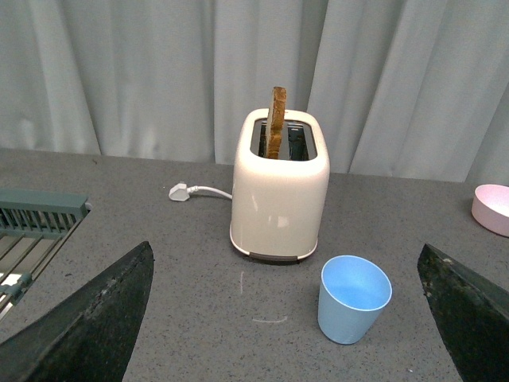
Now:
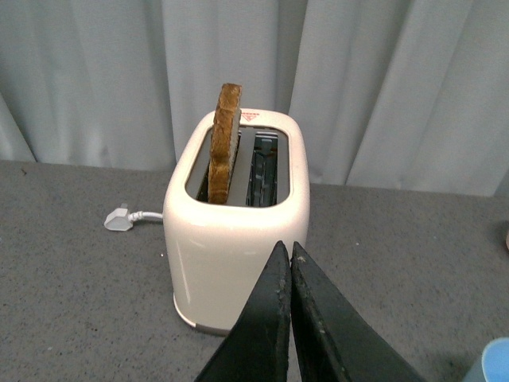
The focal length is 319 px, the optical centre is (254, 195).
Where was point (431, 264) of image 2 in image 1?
[415, 225]
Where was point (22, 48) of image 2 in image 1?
[106, 66]
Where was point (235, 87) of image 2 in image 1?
[282, 88]
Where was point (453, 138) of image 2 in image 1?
[430, 133]
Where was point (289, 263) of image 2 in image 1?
on the gripper
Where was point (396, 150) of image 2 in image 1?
[387, 143]
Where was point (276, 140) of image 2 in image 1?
[302, 129]
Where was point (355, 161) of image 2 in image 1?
[356, 152]
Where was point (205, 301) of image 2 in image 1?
[259, 231]
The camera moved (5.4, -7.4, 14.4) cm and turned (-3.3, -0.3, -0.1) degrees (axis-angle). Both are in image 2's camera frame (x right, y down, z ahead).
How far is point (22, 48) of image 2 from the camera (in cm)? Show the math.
Same point in image 1: (106, 66)
Lens distortion: small
Without the rotation = (106, 66) rotated by (3.3, 0.3, 0.1) degrees = (105, 44)
Disparity in x = 105 - 22 = 83 px
Pixels from centre = 105 - 254 = -149 px
Depth = (focal length × move right - pixels from centre × move ahead) / disparity = (319 × 5.4 - (-149) × 14.4) / 83 = (1722.6 - (-2145.6)) / 83 = 3868.2 / 83 = 46.6 cm
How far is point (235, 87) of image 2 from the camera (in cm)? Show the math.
Same point in image 1: (282, 88)
Lens distortion: small
Without the rotation = (282, 88) rotated by (3.3, 0.3, 0.1) degrees = (285, 67)
Disparity in x = 285 - 235 = 50 px
Pixels from centre = 285 - 254 = 31 px
Depth = (focal length × move right - pixels from centre × move ahead) / disparity = (319 × 5.4 - 31 × 14.4) / 50 = (1722.6 - 446.4) / 50 = 1276.2 / 50 = 25.5 cm
